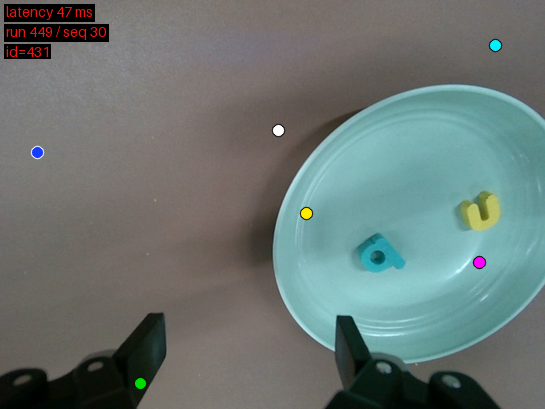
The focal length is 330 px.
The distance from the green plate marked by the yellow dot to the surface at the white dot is 6 cm.
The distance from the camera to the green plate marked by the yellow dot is 22 cm.
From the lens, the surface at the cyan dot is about 20 cm away.
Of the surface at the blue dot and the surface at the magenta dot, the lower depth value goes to the surface at the blue dot.
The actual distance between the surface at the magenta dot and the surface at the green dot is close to 24 cm.
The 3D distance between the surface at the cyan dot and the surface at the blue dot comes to 29 cm.
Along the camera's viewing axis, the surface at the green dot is 12 cm out.
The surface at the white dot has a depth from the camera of 21 cm.
